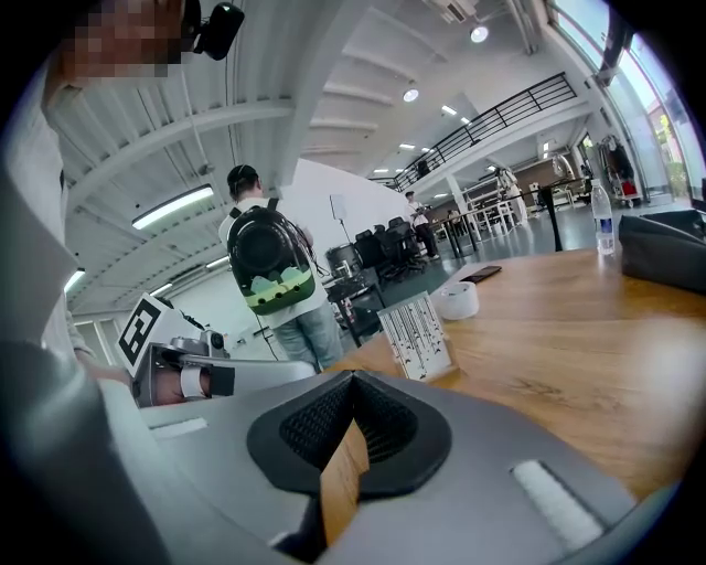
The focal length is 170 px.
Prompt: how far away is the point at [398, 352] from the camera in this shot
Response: Estimated at 10.0 inches.

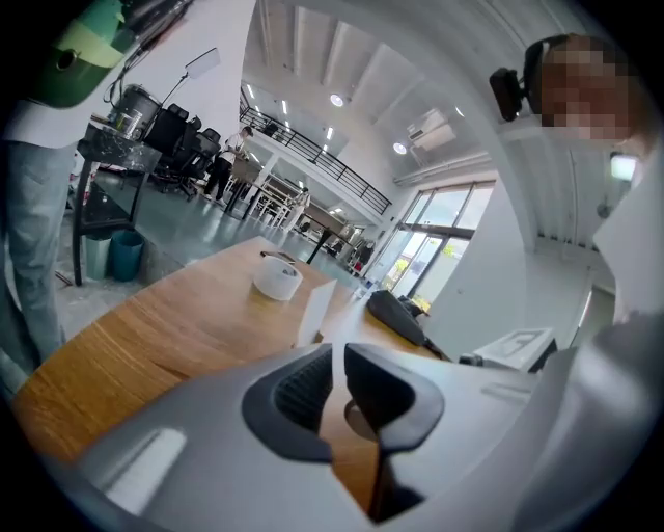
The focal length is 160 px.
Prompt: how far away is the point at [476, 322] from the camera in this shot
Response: Estimated at 75.0 inches.

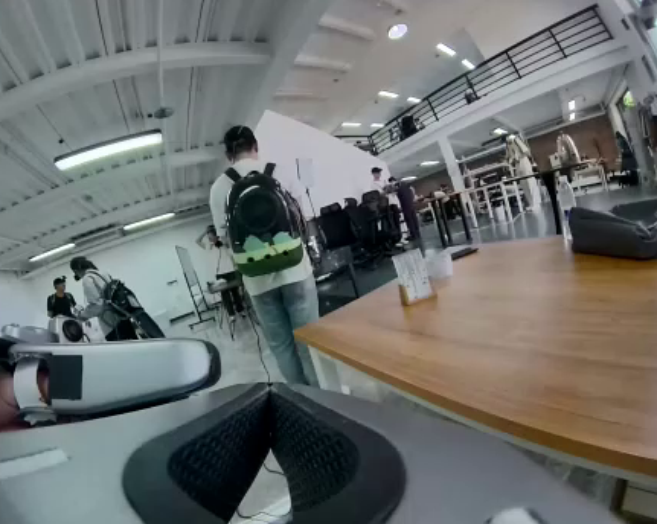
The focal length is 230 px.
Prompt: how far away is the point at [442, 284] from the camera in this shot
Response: Estimated at 29.3 inches.

